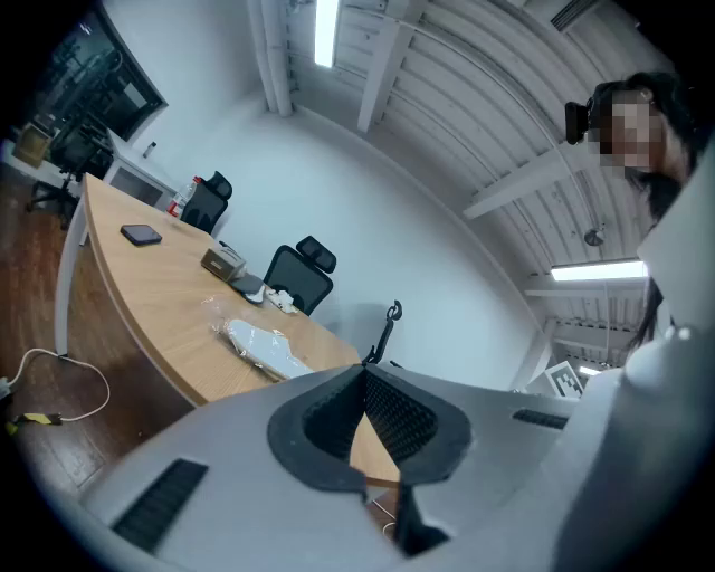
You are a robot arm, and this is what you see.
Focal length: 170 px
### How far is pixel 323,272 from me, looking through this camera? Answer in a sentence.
Pixel 323,272 lies at roughly 1.366 m from the camera.

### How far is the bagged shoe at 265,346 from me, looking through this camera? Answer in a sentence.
The bagged shoe at 265,346 lies at roughly 0.322 m from the camera.

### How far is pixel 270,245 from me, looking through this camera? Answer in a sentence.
Pixel 270,245 lies at roughly 1.634 m from the camera.

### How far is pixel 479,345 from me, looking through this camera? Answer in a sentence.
Pixel 479,345 lies at roughly 2.115 m from the camera.

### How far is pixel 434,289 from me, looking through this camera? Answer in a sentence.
Pixel 434,289 lies at roughly 1.962 m from the camera.

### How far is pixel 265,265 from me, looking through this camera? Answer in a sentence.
Pixel 265,265 lies at roughly 1.624 m from the camera.

